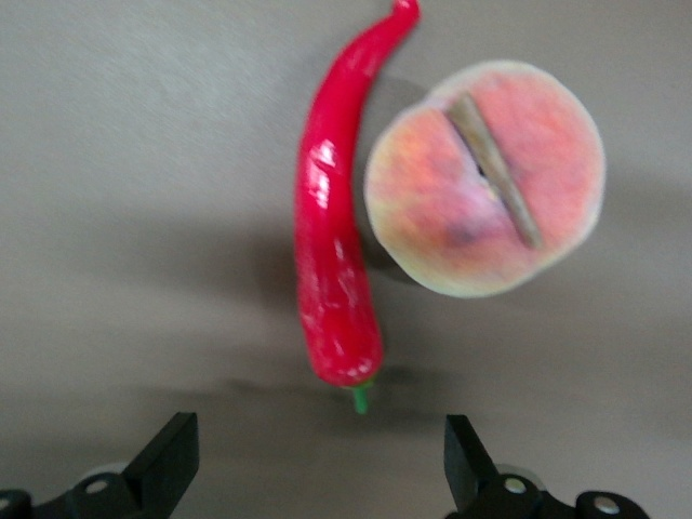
wrist cam up-down from the tool axis to the chili pepper @ (335, 305): Up: 5 cm.
lateral correction for the peach @ (467, 238): Right.
vertical end effector jog to the peach @ (467, 238) in wrist frame: Up: 7 cm.
